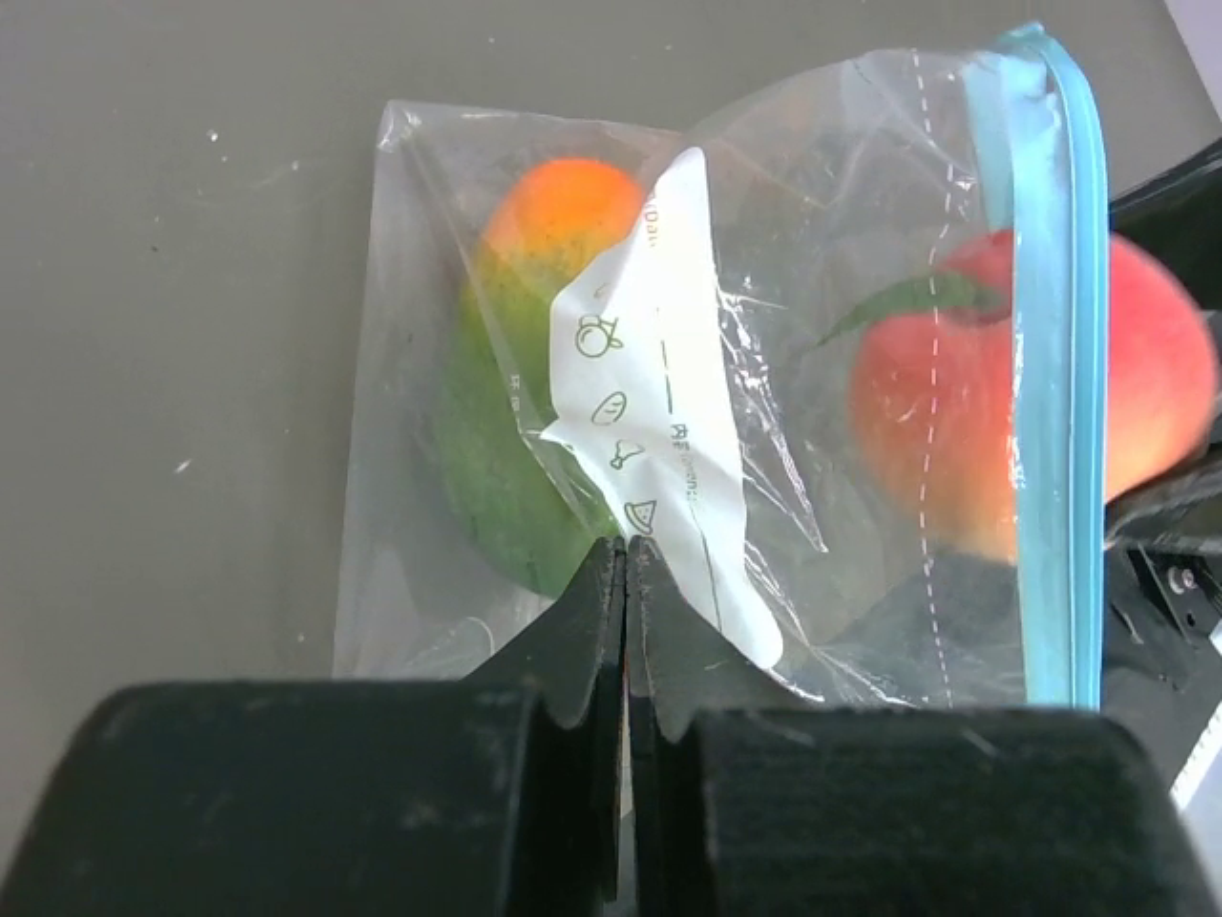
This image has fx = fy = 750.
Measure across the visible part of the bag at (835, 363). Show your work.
Real size ~ 18.0 cm
Endpoints: (359, 355), (1102, 368)
Apparent size = sqrt((1102 - 359)**2 + (368 - 355)**2) = 743 px
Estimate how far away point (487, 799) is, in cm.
3.2
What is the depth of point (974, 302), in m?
0.150
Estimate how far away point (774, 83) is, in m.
0.316
